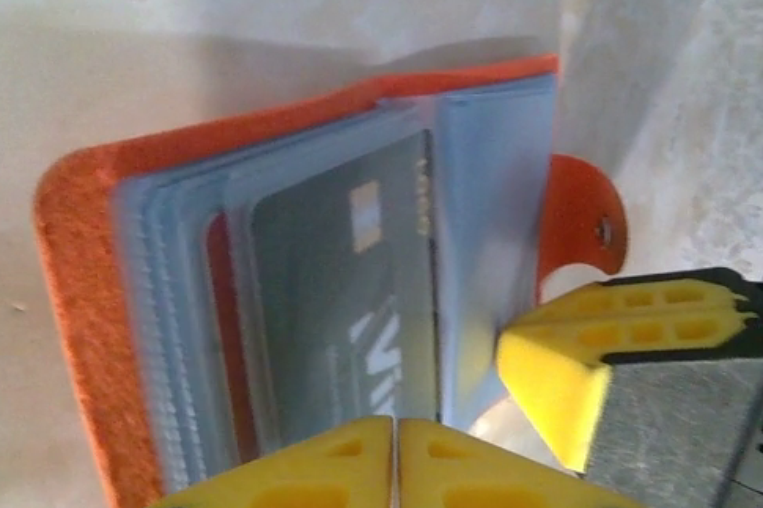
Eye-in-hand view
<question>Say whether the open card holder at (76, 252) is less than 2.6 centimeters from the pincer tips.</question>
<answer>No.</answer>
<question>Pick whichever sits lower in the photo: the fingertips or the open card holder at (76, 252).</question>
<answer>The fingertips.</answer>
